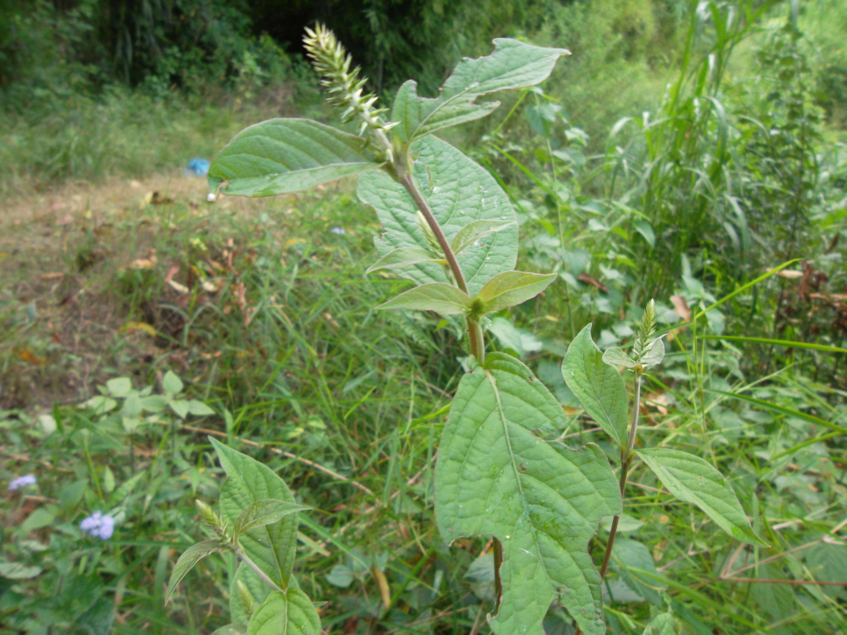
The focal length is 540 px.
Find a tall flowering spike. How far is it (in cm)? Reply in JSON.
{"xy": [343, 80], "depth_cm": 19.6}
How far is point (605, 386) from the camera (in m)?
0.27
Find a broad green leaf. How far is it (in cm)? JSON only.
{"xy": [471, 87], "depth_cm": 21.6}
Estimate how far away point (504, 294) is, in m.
0.23
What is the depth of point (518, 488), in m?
0.22
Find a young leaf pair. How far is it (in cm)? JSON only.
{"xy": [662, 460], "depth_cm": 26.3}
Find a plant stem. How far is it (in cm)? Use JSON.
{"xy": [623, 469], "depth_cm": 26.5}
